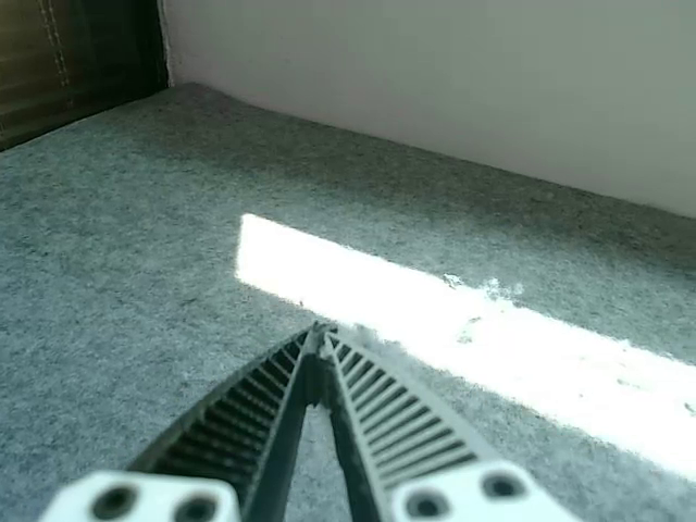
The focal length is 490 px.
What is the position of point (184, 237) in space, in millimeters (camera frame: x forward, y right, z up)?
(347, -116, 16)

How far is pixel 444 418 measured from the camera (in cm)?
9.2

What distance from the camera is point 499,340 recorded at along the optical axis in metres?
0.286

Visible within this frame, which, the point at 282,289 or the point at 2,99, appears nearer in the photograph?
the point at 282,289

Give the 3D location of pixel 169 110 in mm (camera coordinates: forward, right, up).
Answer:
(520, -189, 158)

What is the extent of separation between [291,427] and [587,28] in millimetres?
389

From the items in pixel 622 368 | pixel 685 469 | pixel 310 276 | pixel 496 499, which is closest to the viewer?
pixel 496 499

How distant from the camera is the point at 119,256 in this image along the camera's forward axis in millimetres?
327

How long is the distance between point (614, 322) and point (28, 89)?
55.4cm

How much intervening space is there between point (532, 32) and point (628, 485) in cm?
32.7

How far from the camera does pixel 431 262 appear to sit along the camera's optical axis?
340mm

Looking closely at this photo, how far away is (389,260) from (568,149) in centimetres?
20.5

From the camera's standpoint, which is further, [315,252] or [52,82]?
[52,82]

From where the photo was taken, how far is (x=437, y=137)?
47.1 cm

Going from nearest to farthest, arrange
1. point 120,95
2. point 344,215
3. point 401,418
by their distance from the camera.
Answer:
point 401,418
point 344,215
point 120,95

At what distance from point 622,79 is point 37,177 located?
469 mm

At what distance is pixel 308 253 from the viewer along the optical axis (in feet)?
1.117

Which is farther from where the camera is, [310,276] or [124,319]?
[310,276]

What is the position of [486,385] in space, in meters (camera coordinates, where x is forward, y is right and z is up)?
(0.260, 0.073, -0.066)

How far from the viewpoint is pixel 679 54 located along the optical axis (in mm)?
352

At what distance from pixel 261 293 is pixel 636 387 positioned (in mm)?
219

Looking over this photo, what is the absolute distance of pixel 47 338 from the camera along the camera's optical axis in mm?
268

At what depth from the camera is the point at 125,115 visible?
1.655 ft
